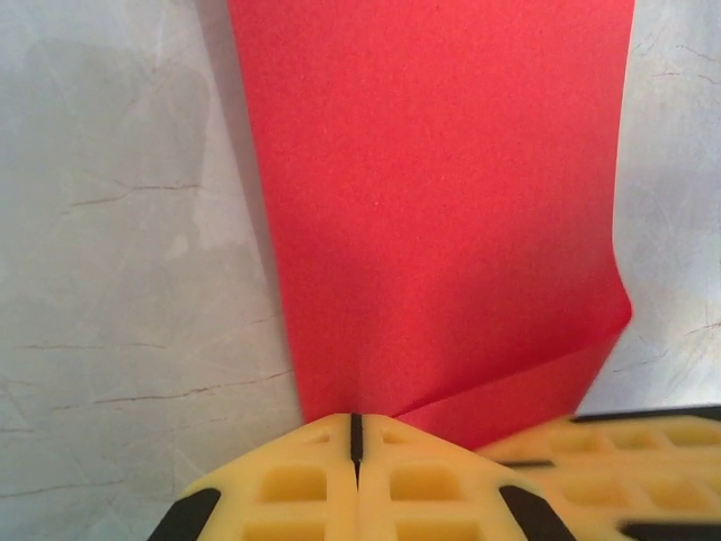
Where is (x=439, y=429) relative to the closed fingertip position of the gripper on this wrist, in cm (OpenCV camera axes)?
(2.0, 0.2, 1.2)

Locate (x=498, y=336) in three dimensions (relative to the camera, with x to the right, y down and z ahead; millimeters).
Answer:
(35, 16, 108)

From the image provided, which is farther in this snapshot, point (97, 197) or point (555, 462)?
point (555, 462)

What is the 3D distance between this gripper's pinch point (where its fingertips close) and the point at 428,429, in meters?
0.020

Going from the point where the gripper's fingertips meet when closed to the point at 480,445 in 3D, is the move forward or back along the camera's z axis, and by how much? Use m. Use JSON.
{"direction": "forward", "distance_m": 0.018}

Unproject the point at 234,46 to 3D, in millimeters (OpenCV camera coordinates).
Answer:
(-18, -34, 66)

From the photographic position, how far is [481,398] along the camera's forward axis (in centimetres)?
11.0

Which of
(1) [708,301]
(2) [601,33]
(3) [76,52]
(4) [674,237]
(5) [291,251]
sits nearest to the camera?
(3) [76,52]

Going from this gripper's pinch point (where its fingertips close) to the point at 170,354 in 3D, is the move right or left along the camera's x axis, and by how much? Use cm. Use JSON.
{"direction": "left", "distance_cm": 3.1}

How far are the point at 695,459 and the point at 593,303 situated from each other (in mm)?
48

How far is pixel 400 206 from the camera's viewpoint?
0.085m

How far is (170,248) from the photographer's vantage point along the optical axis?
0.069 meters

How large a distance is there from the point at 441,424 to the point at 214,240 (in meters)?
0.068

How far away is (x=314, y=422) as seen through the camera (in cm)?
8.5

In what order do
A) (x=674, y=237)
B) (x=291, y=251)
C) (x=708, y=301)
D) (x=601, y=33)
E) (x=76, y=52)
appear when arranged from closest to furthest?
(x=76, y=52) < (x=291, y=251) < (x=601, y=33) < (x=674, y=237) < (x=708, y=301)

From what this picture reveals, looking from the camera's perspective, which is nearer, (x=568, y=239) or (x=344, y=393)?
(x=344, y=393)

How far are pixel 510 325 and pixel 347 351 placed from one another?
46 mm

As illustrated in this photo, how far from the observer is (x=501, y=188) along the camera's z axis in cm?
9.7

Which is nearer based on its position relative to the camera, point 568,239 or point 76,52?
point 76,52

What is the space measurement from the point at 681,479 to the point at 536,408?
43 millimetres

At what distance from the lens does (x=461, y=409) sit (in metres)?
0.107

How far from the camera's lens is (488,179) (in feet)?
0.309

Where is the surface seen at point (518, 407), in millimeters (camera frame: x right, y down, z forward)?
(44, 36, 117)

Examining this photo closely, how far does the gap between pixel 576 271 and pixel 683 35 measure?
67 millimetres

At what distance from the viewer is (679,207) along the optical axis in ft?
0.441

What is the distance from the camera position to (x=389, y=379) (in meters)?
0.095
